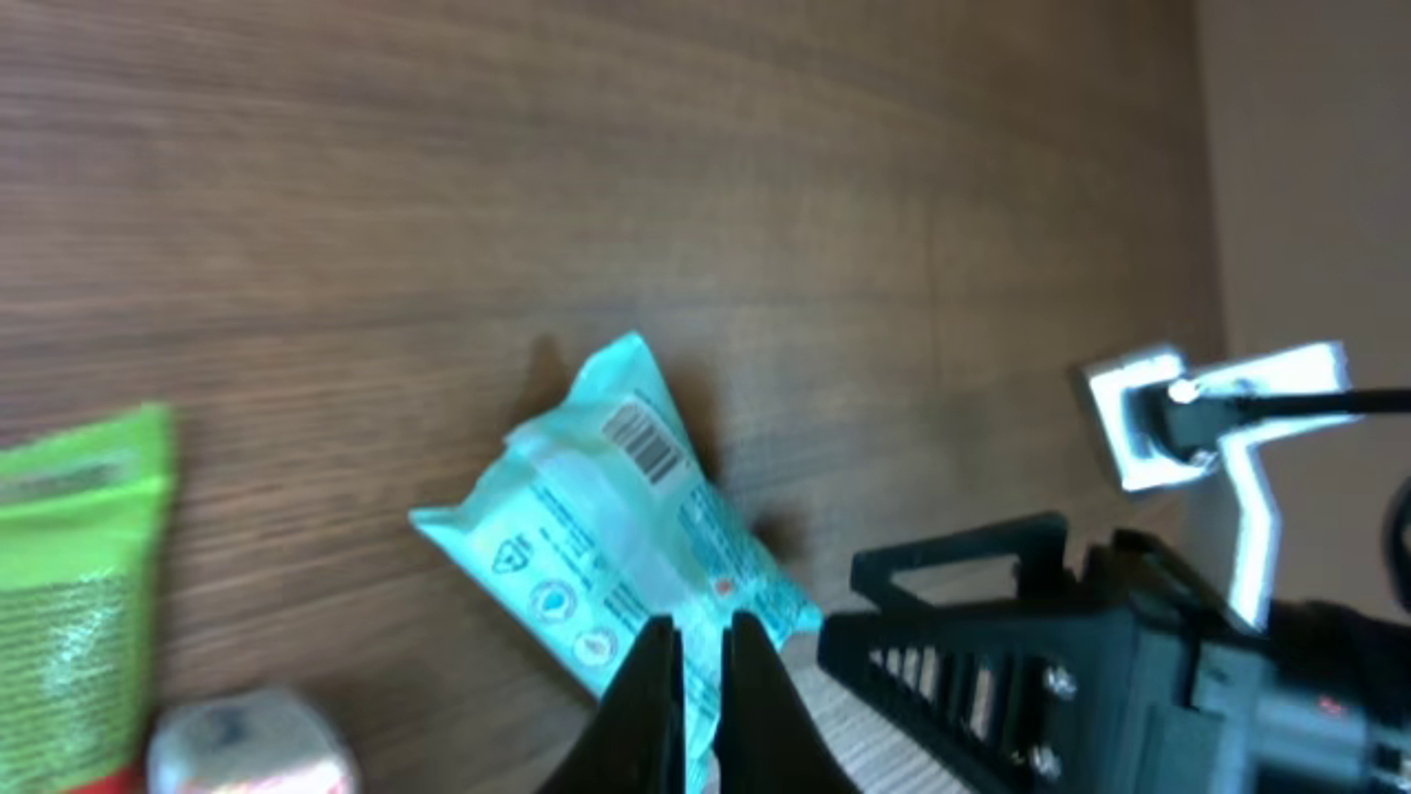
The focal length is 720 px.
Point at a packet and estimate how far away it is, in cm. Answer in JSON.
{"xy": [596, 532], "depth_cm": 19.9}
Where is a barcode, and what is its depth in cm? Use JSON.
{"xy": [633, 431], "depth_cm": 20.6}
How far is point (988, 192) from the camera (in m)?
0.398
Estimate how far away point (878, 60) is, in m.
0.340
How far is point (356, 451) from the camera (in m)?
0.189
